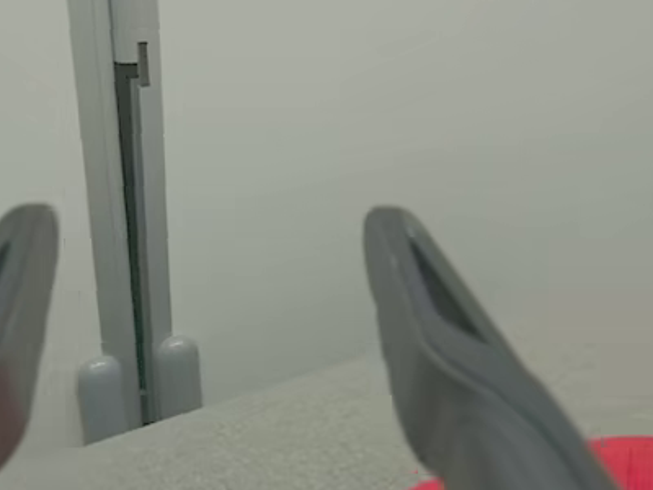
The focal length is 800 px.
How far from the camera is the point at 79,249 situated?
609mm

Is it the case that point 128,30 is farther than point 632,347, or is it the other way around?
point 128,30

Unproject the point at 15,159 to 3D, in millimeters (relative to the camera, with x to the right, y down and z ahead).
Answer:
(-225, -61, 556)

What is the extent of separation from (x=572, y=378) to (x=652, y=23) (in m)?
0.538

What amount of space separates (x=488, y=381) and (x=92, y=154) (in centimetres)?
55.0

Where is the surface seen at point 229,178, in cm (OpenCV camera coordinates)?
(-8.1, -5.5, 65.6)

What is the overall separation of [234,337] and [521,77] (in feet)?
1.195

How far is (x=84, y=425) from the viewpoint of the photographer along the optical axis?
67.0 cm

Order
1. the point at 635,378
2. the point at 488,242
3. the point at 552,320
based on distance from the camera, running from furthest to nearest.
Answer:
1. the point at 488,242
2. the point at 552,320
3. the point at 635,378

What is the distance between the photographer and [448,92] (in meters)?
0.738

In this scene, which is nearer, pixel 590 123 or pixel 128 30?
pixel 128 30

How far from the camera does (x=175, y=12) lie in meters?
0.578

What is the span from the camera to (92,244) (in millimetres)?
616

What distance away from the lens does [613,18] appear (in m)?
0.808

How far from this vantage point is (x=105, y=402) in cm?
66.5

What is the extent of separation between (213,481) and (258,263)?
1.169 ft

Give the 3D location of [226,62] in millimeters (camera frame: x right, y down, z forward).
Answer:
(-79, -143, 615)

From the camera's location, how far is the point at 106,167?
23.62 inches

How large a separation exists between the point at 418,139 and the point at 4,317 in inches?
26.63

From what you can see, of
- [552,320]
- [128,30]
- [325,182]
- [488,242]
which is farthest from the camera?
[488,242]

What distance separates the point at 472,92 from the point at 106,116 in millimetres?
345

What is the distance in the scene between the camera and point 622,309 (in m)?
0.513
